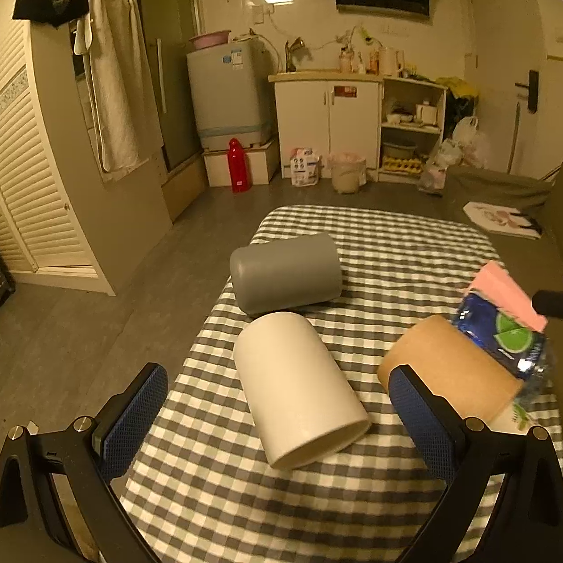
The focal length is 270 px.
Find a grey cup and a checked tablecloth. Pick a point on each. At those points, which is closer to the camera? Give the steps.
Grey cup: at (285, 272), depth ≈ 24.7 cm
Checked tablecloth: at (399, 256), depth ≈ 34.2 cm
Comparison: 24.7 < 34.2
Answer: grey cup
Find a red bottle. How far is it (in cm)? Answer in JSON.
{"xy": [239, 165], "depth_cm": 170.2}
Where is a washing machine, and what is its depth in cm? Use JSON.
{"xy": [230, 95], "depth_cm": 144.5}
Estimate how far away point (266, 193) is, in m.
1.75
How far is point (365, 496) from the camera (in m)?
0.15
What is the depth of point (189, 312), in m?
1.00
